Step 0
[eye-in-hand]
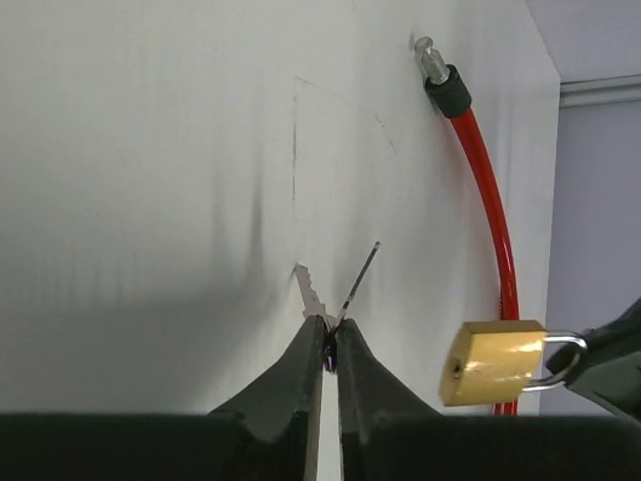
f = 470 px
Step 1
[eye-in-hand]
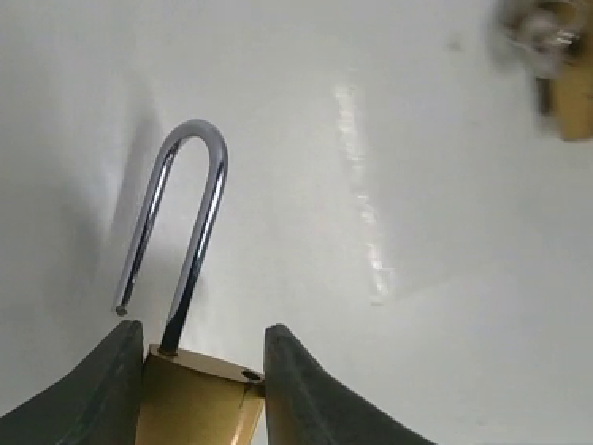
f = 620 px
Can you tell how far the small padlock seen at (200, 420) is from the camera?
About 13.7 cm from the camera.

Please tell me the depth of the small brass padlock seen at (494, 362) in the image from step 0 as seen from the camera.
Roughly 16.1 cm.

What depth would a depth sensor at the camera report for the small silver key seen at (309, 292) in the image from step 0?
Looks like 17.2 cm.

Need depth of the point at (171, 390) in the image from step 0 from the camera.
It's 12.3 cm away.

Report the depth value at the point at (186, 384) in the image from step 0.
The depth is 12.7 cm.

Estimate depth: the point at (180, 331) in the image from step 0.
The depth is 12.5 cm.

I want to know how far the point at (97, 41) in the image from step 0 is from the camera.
I'd say 10.5 cm.

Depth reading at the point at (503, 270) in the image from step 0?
37.8 cm or so.

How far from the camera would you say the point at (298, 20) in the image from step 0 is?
Estimated at 16.2 cm.

